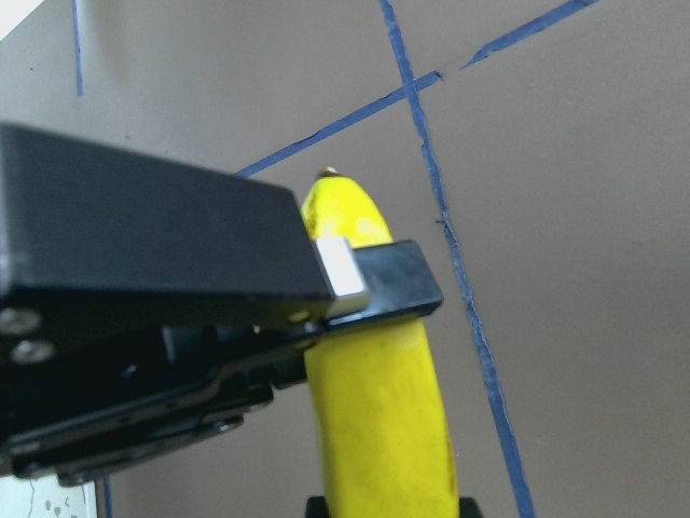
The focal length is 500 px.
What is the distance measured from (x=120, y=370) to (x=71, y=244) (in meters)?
0.041

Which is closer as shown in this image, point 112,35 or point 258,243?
point 258,243

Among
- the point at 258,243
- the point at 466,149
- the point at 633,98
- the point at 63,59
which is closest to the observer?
the point at 258,243

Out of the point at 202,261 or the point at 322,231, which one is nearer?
the point at 202,261

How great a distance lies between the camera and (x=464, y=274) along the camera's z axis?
1.124 ft

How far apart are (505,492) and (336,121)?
299 millimetres

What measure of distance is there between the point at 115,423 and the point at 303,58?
0.400 m

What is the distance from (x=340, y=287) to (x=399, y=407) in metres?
0.033

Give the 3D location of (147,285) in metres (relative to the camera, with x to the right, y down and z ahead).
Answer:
(-0.030, 0.004, 0.075)

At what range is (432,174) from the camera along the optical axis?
365mm

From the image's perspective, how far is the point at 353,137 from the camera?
404 mm

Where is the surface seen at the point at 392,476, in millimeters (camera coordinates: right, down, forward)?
(11, 50, 114)

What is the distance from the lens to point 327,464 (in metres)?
0.120

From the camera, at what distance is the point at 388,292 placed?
0.390 ft

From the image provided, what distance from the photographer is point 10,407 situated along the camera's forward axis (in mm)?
95

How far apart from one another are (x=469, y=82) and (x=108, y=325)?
1.114 ft

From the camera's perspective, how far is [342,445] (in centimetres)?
11.7

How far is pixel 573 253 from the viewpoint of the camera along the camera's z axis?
1.019ft

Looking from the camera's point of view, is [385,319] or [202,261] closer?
[202,261]

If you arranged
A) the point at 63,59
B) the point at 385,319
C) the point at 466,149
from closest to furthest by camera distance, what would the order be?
the point at 385,319 < the point at 466,149 < the point at 63,59

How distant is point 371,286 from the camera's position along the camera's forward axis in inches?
4.63

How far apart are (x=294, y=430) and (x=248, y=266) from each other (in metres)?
0.331

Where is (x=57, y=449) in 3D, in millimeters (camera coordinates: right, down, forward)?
(-65, 44, 113)
